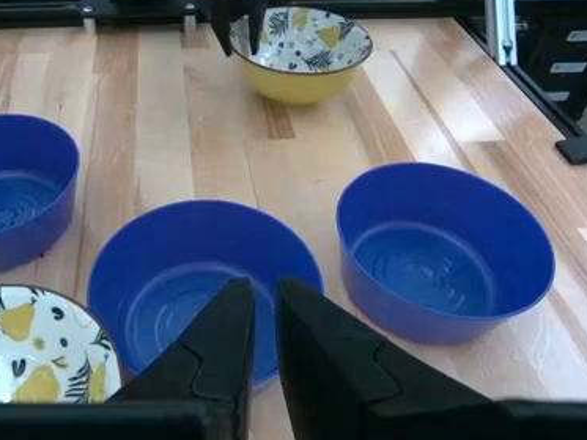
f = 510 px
> Which direction, right or left, would you tug the patterned bowl at <2, 343> to get it farther from the middle of the image? Answer in JSON.
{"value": "left"}
> In a right-to-left scan of the image, is the patterned bowl at <2, 343> met before or after the midpoint? Answer in JSON.
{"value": "after"}
